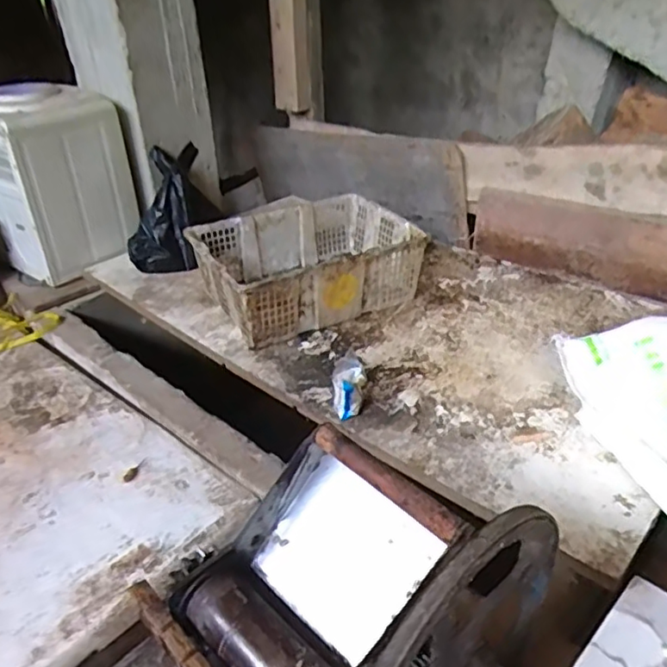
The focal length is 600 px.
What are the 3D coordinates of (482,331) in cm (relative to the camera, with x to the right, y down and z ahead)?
(32.4, -0.5, 129.9)

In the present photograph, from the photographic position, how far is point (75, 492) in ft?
3.189

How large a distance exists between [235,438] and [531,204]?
953mm

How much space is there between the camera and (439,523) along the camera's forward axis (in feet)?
1.556

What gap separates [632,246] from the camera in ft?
4.575

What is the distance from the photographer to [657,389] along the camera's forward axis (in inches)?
36.07

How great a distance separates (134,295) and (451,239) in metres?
0.892

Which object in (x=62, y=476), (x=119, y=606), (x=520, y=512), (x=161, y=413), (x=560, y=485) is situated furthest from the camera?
(x=161, y=413)

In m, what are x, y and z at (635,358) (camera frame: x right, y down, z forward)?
(0.476, 0.039, 0.941)

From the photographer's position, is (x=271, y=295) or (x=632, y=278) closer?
(x=271, y=295)

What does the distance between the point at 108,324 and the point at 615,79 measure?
2274mm

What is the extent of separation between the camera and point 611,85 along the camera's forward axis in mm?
2539

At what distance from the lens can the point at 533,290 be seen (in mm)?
1425

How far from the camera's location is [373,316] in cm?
136.5

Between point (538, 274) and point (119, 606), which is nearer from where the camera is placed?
point (119, 606)

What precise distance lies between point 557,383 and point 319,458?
0.706 meters

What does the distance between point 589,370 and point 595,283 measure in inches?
23.14

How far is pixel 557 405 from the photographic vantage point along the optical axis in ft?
3.528

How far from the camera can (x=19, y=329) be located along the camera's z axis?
1424 mm

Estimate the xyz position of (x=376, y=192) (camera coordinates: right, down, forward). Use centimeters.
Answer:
(12.9, -42.6, 180.6)

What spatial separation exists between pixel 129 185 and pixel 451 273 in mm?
923

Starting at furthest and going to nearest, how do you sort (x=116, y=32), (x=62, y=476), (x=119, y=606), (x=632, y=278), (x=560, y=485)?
(x=116, y=32), (x=632, y=278), (x=62, y=476), (x=560, y=485), (x=119, y=606)
